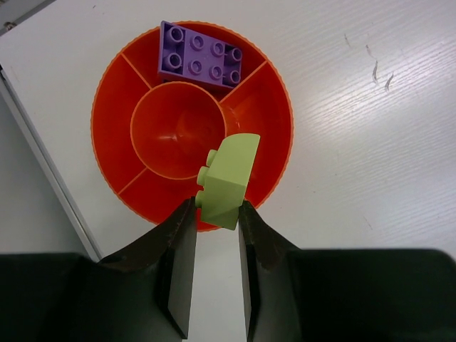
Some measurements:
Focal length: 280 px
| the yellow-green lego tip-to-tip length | 49 mm |
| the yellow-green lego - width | 25 mm |
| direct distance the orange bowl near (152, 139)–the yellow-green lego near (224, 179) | 97 mm |
